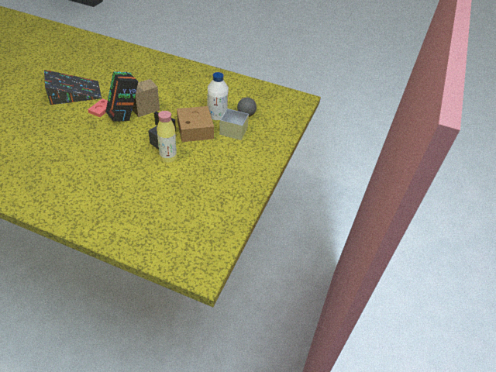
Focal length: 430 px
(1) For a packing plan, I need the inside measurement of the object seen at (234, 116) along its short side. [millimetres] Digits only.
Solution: 54
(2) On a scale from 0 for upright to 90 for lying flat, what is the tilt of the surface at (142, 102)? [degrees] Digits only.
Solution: 0
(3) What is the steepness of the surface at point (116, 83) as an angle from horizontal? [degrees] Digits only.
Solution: 70
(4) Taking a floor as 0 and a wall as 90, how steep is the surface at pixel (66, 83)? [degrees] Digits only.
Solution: 22
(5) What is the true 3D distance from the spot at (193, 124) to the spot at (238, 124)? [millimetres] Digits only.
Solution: 121
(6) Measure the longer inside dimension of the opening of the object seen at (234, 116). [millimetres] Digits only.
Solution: 61
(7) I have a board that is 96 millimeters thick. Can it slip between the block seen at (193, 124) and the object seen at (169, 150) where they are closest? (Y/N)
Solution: N.
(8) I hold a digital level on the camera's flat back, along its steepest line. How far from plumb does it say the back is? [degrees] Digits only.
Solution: 45
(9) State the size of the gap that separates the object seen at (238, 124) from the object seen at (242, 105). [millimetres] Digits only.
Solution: 30
